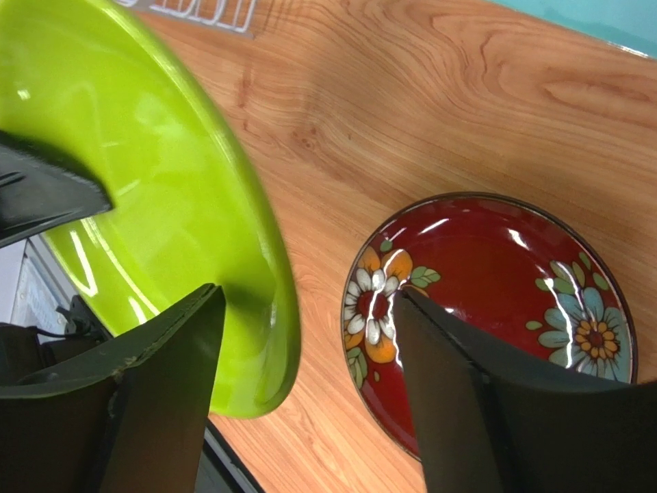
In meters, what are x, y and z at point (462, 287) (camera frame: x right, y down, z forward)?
(0.077, 0.023, 0.256)

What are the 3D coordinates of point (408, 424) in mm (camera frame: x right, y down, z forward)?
(48, 108, 269)

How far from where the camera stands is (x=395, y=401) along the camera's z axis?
0.277 metres

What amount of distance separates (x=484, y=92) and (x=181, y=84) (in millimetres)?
201

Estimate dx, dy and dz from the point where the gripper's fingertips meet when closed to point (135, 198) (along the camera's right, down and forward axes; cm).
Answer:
(-6.5, -3.5, 1.3)

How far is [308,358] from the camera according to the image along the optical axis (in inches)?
13.27

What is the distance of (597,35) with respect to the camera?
22.2 cm

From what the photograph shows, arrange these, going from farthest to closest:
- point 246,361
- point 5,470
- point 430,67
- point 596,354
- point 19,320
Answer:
point 19,320
point 430,67
point 596,354
point 246,361
point 5,470

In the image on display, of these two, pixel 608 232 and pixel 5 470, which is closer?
pixel 5 470

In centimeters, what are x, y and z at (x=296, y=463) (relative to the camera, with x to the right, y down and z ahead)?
(-2.5, 17.1, 34.5)

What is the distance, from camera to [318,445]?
13.02 inches

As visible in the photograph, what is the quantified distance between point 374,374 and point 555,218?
14.2 cm

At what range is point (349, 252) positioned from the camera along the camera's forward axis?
313mm

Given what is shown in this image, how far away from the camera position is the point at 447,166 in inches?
10.61

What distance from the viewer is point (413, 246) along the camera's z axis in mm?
271

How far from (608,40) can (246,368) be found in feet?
0.749

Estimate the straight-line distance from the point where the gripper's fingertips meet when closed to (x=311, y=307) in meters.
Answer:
0.188

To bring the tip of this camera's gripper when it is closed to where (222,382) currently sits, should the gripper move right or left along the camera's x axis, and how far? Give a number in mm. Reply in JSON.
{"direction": "left", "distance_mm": 31}

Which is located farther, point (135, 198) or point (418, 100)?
point (418, 100)

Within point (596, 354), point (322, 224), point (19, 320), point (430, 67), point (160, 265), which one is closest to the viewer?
point (160, 265)

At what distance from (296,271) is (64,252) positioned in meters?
0.179

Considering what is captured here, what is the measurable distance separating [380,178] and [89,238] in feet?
0.598

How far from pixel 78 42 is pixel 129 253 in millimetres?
84

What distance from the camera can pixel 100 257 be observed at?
19.1 cm

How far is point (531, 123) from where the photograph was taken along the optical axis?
0.241 meters

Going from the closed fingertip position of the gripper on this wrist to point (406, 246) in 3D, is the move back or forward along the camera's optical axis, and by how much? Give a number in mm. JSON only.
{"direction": "forward", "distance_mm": 123}

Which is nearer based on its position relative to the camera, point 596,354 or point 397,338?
point 397,338
